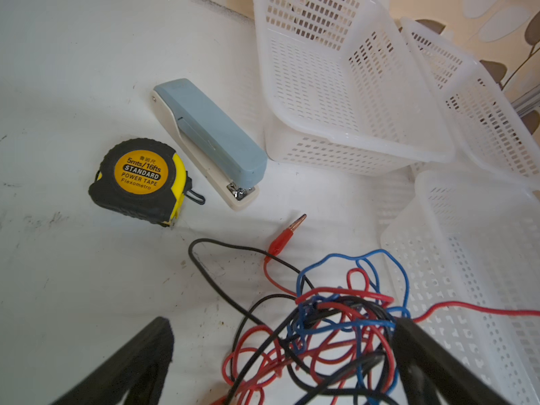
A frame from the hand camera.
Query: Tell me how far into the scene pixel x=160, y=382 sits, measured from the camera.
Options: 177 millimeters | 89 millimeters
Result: 89 millimeters
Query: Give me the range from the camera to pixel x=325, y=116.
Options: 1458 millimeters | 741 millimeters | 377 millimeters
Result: 377 millimeters
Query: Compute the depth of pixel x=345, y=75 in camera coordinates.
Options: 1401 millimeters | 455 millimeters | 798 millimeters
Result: 455 millimeters
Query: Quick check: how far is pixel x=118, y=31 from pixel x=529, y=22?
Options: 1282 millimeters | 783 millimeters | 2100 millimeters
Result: 783 millimeters
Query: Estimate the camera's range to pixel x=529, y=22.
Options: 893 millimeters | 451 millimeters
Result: 451 millimeters
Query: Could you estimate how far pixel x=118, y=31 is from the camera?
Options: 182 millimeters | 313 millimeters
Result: 313 millimeters
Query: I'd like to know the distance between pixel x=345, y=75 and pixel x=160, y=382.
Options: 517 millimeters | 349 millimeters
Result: 517 millimeters
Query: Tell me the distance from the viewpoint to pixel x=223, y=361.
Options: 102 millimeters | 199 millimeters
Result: 199 millimeters
